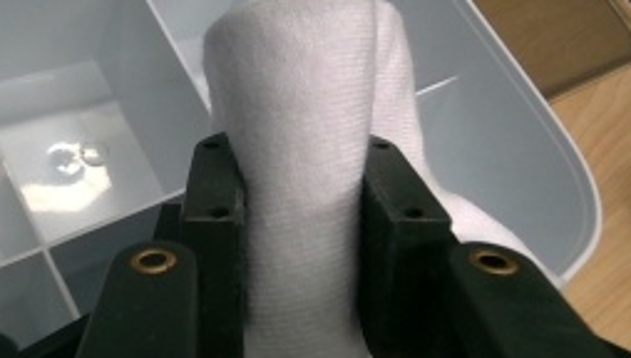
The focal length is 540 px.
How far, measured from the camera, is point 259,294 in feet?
0.295

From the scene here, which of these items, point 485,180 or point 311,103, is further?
point 485,180

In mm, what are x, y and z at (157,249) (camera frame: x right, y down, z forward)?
(-22, 10, 74)

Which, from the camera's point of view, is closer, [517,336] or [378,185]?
[517,336]

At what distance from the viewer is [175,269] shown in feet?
0.231

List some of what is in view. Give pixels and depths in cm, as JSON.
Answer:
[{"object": "rolled white cloth", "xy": [306, 157], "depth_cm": 9.0}]

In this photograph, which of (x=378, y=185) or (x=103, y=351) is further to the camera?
(x=378, y=185)

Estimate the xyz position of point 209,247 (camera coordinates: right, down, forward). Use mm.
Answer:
(-16, 10, 79)

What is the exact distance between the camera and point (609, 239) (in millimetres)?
442

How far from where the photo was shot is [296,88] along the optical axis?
8.9 centimetres

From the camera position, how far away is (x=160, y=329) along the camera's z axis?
6.0cm

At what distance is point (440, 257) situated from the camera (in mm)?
81

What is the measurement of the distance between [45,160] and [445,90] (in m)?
0.192

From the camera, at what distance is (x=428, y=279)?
83 millimetres

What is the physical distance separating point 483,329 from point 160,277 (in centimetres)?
3.9

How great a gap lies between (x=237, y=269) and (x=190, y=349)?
0.024 meters

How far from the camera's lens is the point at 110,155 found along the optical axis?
24.7 cm
